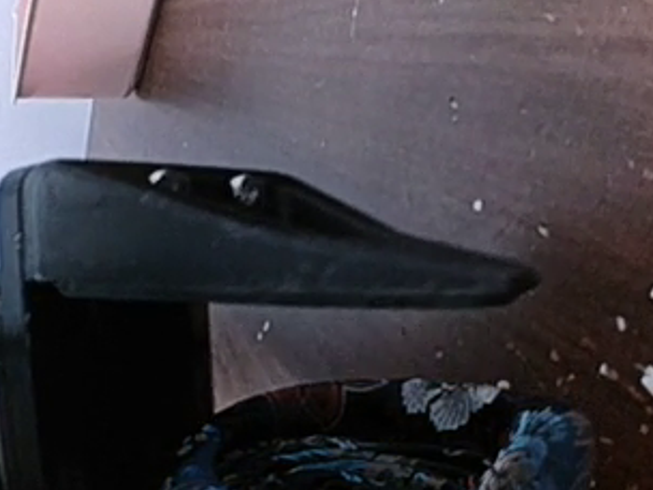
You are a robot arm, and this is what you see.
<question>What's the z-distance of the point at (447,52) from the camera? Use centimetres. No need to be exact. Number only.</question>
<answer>18</answer>
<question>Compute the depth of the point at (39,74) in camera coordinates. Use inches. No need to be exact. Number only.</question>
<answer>17</answer>
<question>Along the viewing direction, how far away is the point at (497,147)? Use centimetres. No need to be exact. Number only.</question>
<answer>16</answer>
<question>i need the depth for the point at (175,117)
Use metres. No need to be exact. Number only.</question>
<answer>0.39</answer>
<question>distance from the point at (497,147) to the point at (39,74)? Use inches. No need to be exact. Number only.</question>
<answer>15</answer>
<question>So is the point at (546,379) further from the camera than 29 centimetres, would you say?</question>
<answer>no</answer>
